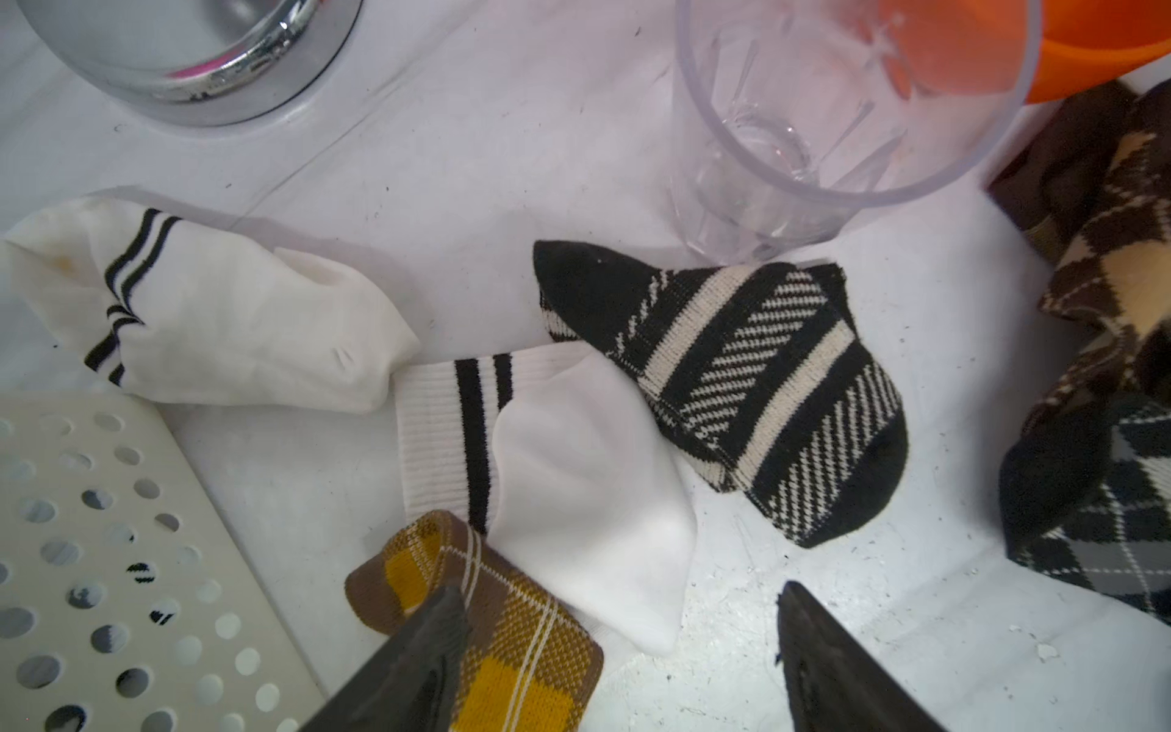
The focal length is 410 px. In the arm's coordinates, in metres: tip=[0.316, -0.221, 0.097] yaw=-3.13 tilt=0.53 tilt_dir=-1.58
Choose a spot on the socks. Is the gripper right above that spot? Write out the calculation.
Socks: at (748, 379)
Spot straight below the gripper: (603, 532)
Offset right in the image ≈ 0.054 m
Offset up in the image ≈ 0.049 m
Image right, in the arm's axes = (cos(yaw), sin(yaw)) = (cos(-3.13), sin(-3.13)) = (-1.000, -0.012)
Image up, in the arm's axes = (-sin(yaw), cos(yaw)) = (0.012, -1.000)
Move = offset right * image right + offset up * image up = 0.054 * (-1.000, -0.012) + 0.049 * (0.012, -1.000) = (-0.053, -0.050) m
New position = tip + move = (0.316, -0.221) + (-0.053, -0.050) = (0.263, -0.271) m
Distance to move = sqrt((-0.053)^2 + (-0.050)^2) = 0.073 m
Lined up (within 0.02 m)? 0.073 >= 0.02, so no
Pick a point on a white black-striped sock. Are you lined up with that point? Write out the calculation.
White black-striped sock: at (571, 495)
Spot straight below the gripper: (603, 532)
Offset right in the image ≈ -0.010 m
Offset up in the image ≈ 0.012 m
Image right, in the arm's axes = (cos(yaw), sin(yaw)) = (cos(-3.13), sin(-3.13)) = (-1.000, -0.012)
Image up, in the arm's axes = (-sin(yaw), cos(yaw)) = (0.012, -1.000)
Move = offset right * image right + offset up * image up = -0.010 * (-1.000, -0.012) + 0.012 * (0.012, -1.000) = (0.010, -0.012) m
New position = tip + move = (0.316, -0.221) + (0.010, -0.012) = (0.326, -0.233) m
Distance to move = sqrt(0.010^2 + (-0.012)^2) = 0.016 m
Lined up (within 0.02 m)? 0.016 < 0.02, so yes
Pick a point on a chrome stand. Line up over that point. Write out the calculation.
Chrome stand: at (190, 56)
Spot straight below the gripper: (603, 532)
Offset right in the image ≈ -0.163 m
Offset up in the image ≈ 0.171 m
Image right, in the arm's axes = (cos(yaw), sin(yaw)) = (cos(-3.13), sin(-3.13)) = (-1.000, -0.012)
Image up, in the arm's axes = (-sin(yaw), cos(yaw)) = (0.012, -1.000)
Move = offset right * image right + offset up * image up = -0.163 * (-1.000, -0.012) + 0.171 * (0.012, -1.000) = (0.165, -0.169) m
New position = tip + move = (0.316, -0.221) + (0.165, -0.169) = (0.481, -0.390) m
Distance to move = sqrt(0.165^2 + (-0.169)^2) = 0.236 m
Lined up before moving (within 0.02 m)? 0.236 >= 0.02, so no
